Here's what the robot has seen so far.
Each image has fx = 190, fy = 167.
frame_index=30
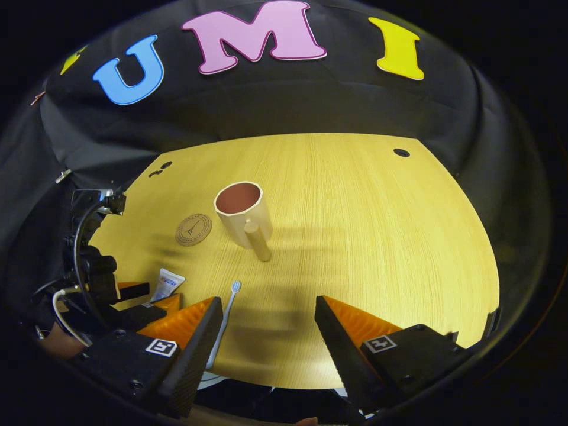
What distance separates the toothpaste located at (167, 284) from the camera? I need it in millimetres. 276 mm.
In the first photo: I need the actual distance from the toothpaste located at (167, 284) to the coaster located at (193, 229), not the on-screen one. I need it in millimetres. 144 mm.
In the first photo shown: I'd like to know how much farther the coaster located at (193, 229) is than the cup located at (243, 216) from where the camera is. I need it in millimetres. 117 mm.
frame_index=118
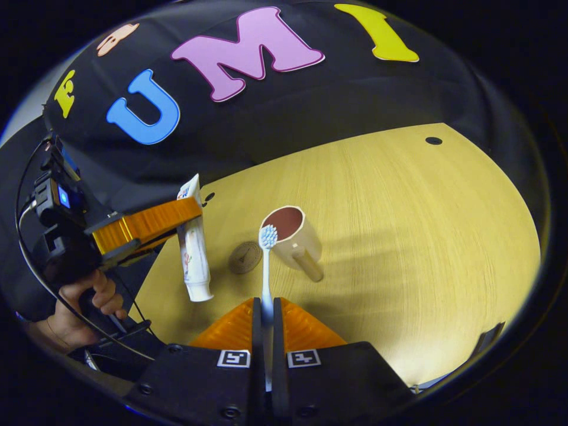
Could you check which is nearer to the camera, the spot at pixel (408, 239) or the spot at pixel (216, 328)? The spot at pixel (216, 328).
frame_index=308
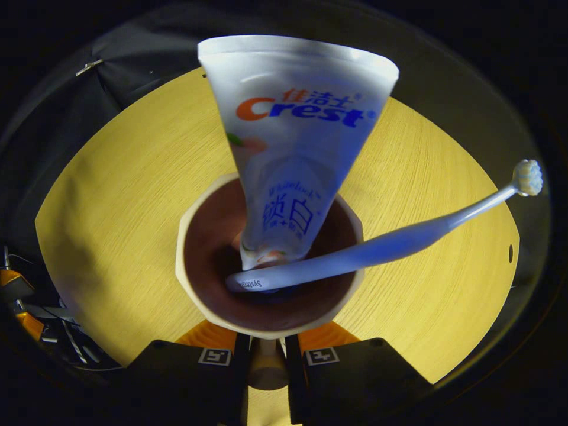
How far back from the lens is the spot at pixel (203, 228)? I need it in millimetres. 85 mm.
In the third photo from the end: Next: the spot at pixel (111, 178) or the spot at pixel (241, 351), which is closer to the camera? The spot at pixel (241, 351).
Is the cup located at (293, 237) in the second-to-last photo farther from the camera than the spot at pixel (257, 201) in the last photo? Yes.
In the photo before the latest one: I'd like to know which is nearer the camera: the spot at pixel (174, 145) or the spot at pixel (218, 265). The spot at pixel (218, 265).
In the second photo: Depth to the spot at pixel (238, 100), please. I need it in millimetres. 465 mm.
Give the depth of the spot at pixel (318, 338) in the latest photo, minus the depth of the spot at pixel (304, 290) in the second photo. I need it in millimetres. -210 mm.
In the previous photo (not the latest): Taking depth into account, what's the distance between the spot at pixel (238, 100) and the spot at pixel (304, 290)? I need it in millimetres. 581 mm.
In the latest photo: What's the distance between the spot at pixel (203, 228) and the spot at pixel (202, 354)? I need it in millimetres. 68 mm.
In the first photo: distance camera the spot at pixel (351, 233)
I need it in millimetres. 307 mm.
